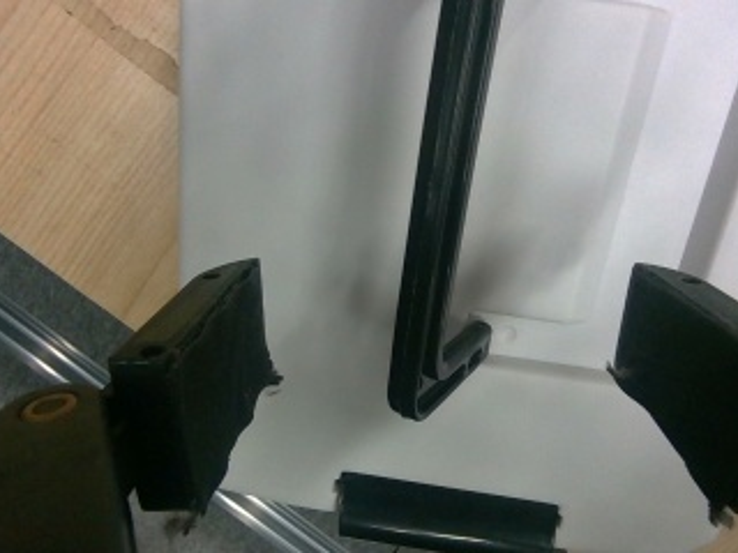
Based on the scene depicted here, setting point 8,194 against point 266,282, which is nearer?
point 266,282

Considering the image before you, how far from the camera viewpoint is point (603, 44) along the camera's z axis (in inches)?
4.76

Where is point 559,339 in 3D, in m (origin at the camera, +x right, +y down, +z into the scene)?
(0.056, 0.019, 0.144)

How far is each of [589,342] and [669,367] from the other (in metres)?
0.061

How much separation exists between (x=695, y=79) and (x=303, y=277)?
11.6cm

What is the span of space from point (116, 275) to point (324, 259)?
0.085 m

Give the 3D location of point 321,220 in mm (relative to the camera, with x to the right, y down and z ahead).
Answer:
(-13, -16, 141)

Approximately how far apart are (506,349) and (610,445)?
4.6 cm

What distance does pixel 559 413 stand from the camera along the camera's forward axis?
0.490 feet

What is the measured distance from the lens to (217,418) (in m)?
0.080

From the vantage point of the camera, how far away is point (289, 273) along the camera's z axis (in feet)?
0.480

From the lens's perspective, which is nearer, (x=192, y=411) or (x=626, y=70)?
(x=192, y=411)

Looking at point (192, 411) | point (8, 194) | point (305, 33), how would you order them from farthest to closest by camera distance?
point (8, 194), point (305, 33), point (192, 411)

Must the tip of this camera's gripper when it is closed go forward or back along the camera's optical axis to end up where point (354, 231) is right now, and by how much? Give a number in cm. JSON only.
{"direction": "forward", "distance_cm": 2.8}

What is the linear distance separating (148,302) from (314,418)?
74mm

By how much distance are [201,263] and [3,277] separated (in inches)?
38.40

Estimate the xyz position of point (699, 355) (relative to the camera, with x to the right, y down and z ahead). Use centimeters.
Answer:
(5.3, 1.3, 7.6)

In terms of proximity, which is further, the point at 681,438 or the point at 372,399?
the point at 372,399

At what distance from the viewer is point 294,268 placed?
0.146 metres

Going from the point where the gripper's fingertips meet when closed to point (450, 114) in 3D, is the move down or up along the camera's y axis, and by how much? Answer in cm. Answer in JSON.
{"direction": "up", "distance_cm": 3.6}

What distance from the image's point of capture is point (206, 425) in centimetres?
7.7

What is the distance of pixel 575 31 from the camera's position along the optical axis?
120mm

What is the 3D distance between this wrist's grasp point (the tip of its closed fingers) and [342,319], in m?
0.043

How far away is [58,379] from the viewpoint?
96.0 cm

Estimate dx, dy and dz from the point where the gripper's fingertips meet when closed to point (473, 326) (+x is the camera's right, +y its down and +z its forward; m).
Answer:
(0.014, 0.007, 0.030)

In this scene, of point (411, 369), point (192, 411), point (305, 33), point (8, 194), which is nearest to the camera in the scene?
point (192, 411)

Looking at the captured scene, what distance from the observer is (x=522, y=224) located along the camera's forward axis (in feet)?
0.444
